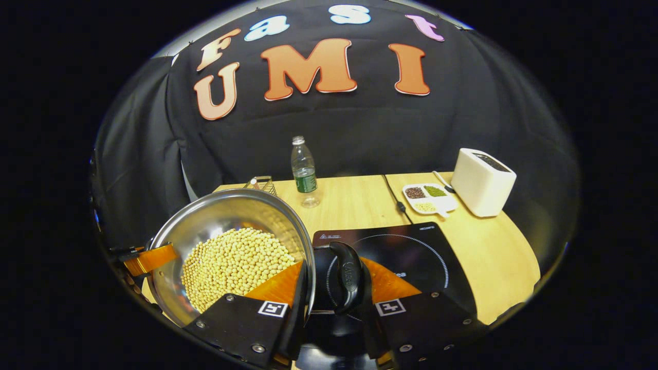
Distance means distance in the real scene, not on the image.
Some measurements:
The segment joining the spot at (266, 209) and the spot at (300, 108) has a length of 490 mm.
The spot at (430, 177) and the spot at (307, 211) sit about 466 mm from each other.
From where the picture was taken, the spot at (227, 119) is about 543 mm away.
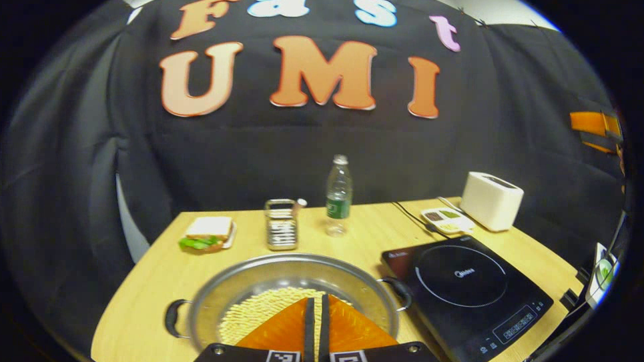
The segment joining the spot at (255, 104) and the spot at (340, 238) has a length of 564 mm.
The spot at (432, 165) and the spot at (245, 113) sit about 787 mm from each other.
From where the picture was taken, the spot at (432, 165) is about 847 mm away.
